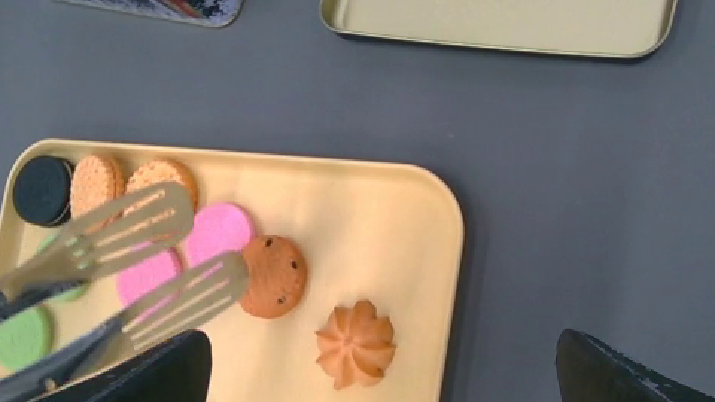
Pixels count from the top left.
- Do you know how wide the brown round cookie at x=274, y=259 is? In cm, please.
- 3.0 centimeters
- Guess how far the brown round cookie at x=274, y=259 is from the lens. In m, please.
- 0.306 meters
